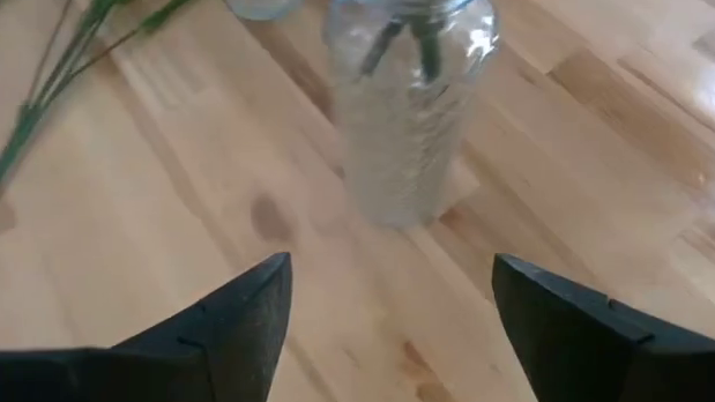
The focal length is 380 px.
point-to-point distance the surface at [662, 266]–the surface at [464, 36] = 7 in
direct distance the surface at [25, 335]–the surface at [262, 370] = 7 in
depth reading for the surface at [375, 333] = 7 in
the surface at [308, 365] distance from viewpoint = 7 in
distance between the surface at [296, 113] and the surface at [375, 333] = 6 in
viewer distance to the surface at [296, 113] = 9 in
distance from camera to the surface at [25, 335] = 8 in
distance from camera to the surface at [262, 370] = 3 in
